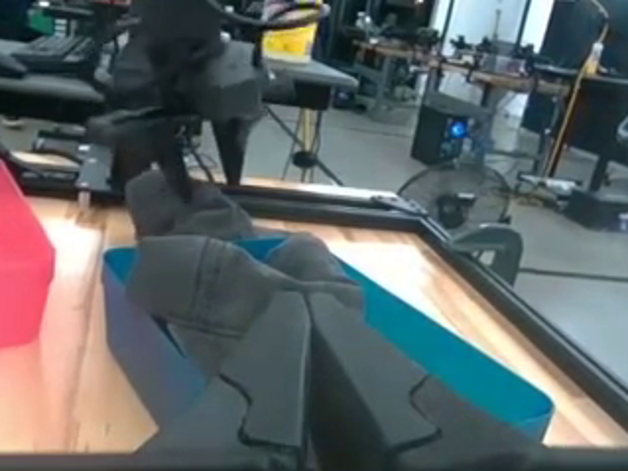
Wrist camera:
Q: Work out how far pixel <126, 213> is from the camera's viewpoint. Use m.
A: 0.701 m.
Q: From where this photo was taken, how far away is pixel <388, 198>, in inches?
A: 35.9 in.
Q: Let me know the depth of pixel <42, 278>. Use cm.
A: 41.1 cm.
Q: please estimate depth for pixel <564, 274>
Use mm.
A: 3362 mm.
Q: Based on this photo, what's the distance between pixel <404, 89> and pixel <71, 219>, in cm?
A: 526.8 cm.
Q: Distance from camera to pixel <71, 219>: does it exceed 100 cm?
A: No.
